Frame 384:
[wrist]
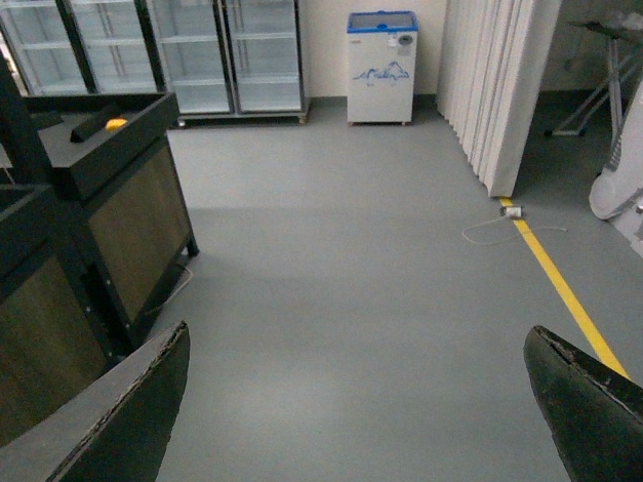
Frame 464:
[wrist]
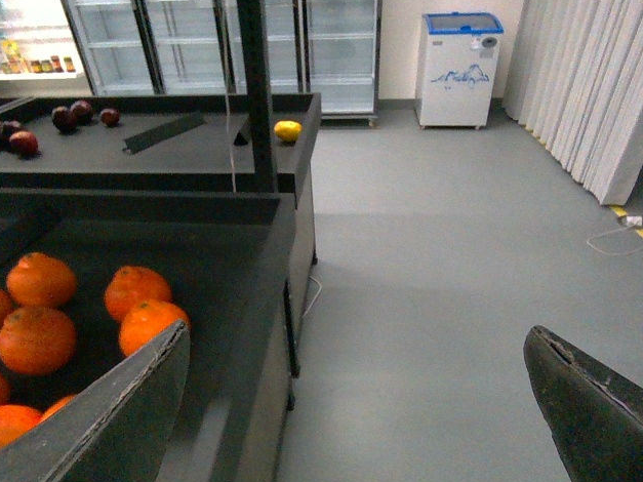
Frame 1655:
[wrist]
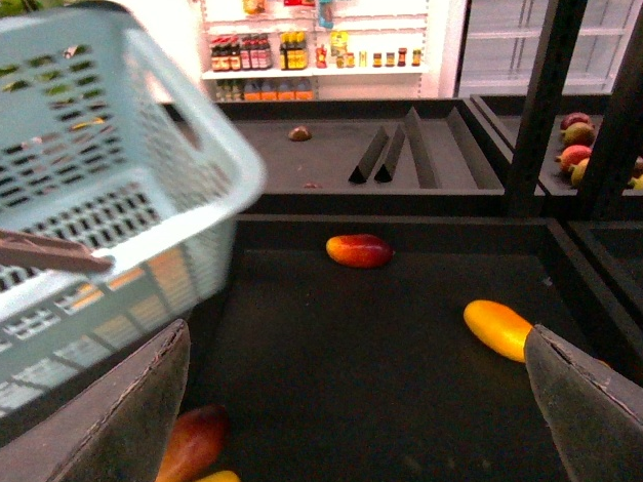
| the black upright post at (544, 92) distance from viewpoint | 66.3 centimeters |
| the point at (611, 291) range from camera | 61.6 centimeters |
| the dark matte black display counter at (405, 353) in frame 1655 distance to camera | 60.5 centimeters |
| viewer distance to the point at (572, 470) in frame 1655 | 8.4 centimeters |
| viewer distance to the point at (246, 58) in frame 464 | 81.2 centimeters |
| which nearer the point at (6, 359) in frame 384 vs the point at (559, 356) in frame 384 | The point at (559, 356) in frame 384 |
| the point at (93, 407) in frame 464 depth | 6.9 centimeters |
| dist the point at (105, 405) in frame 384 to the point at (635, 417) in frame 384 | 9.1 centimeters |
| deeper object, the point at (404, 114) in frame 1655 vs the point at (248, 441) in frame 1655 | The point at (404, 114) in frame 1655 |
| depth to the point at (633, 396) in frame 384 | 7.2 centimeters |
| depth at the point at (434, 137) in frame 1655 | 130.5 centimeters |
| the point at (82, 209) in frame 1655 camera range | 47.2 centimeters |
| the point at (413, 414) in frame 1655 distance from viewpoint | 52.1 centimeters |
